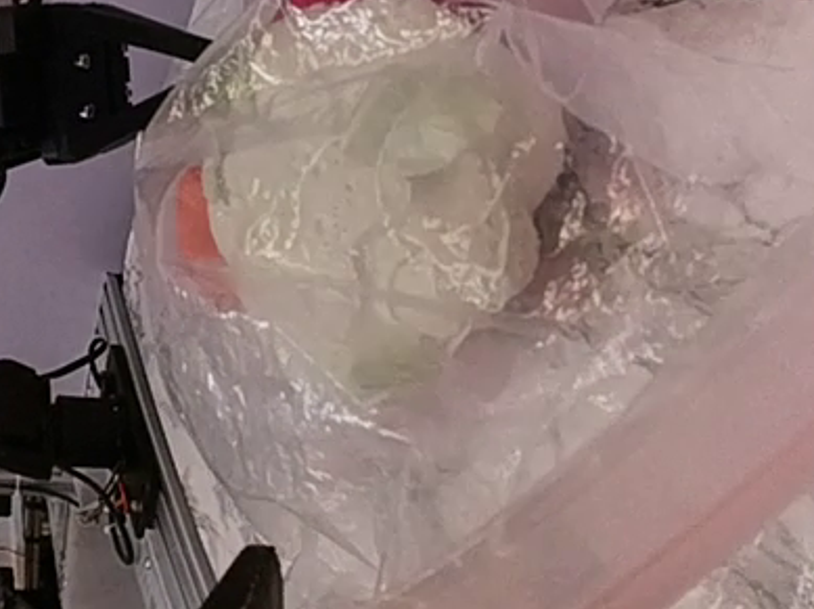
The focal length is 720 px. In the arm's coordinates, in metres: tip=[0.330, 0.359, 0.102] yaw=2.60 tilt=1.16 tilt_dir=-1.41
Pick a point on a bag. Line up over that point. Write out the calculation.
Bag: pixel (574, 331)
Spot straight below the gripper: (723, 509)
Gap right in the picture ~ -0.048 m
Gap up in the picture ~ 0.049 m
Picture right, in the arm's axes = (cos(yaw), sin(yaw)) = (cos(2.60), sin(2.60)) = (-0.857, 0.516)
Picture up, in the arm's axes = (-sin(yaw), cos(yaw)) = (-0.516, -0.857)
Move = gap right * picture right + gap up * picture up = -0.048 * (-0.857, 0.516) + 0.049 * (-0.516, -0.857) = (0.016, -0.067) m
New position = tip + move = (0.330, 0.359) + (0.016, -0.067) = (0.346, 0.292) m
Length of the move = sqrt(0.016**2 + (-0.067)**2) = 0.069 m
Lined up already (within 0.02 m)? 0.069 >= 0.02, so no
